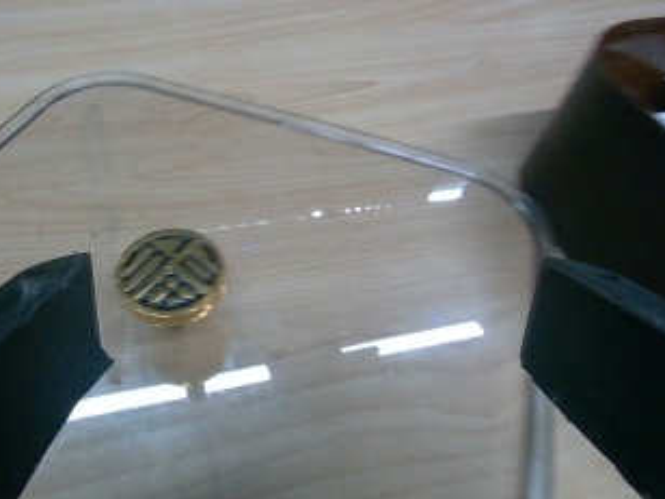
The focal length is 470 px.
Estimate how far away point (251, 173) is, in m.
0.217
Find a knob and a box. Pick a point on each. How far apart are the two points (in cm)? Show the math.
Knob: at (169, 273), depth: about 14.2 cm
Box: at (631, 152), depth: about 15.9 cm
Offset in the image plane: about 15.9 cm
Depth offset = 15.9 - 14.2 = 1.7 cm
Distance = sqrt(offset in the image plane^2 + depth offset^2) = sqrt(15.9^2 + 1.7^2) = 16.0 cm
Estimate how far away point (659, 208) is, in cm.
15.3
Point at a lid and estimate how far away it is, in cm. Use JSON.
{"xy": [329, 163], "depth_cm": 22.3}
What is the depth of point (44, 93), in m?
0.247
